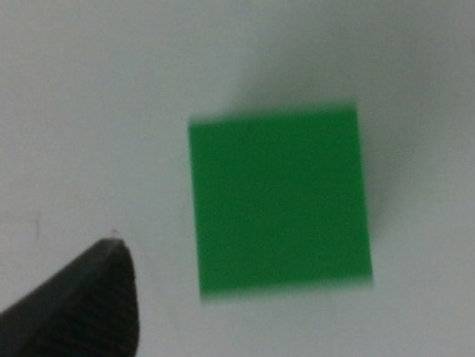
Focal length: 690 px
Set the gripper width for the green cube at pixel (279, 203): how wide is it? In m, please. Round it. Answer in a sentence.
The real-world width of the green cube at pixel (279, 203) is close to 0.05 meters.
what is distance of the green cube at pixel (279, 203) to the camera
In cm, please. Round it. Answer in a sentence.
The camera sees the green cube at pixel (279, 203) at a depth of 19 centimeters.
